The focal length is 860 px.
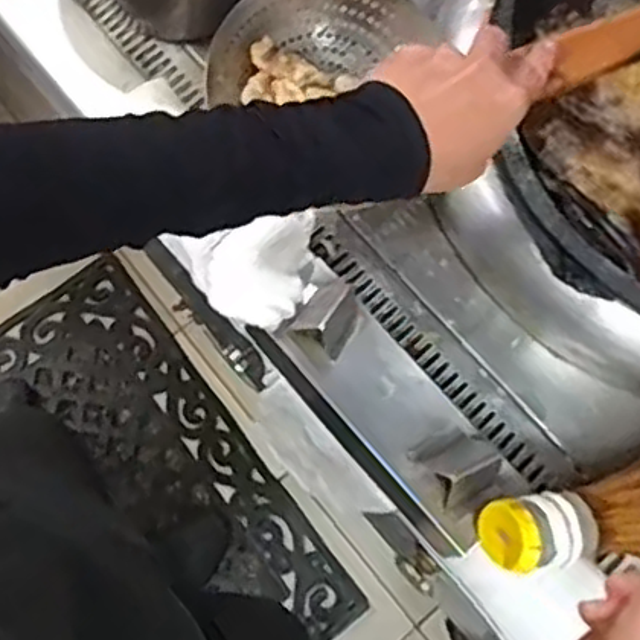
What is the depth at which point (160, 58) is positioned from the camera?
0.912 meters

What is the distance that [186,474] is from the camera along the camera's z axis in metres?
1.515

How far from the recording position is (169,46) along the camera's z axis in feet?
2.957

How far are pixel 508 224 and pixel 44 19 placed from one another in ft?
1.824

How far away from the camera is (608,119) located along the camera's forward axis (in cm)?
78.9

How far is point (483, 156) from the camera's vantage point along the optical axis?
0.521 meters

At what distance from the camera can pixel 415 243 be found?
2.982 ft

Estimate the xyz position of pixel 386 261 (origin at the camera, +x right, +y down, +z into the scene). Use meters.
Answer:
(0.063, -0.063, 0.899)

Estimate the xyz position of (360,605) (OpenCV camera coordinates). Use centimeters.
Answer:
(4.9, 44.2, 151.7)

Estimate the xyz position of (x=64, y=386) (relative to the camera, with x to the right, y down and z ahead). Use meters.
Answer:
(-0.449, 0.116, 1.499)

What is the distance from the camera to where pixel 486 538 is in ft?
2.433

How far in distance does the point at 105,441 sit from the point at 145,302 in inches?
9.74

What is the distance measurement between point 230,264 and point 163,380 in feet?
2.730

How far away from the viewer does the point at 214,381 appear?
154.7 cm

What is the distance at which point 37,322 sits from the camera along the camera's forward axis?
1.502 metres

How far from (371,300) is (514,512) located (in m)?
0.242
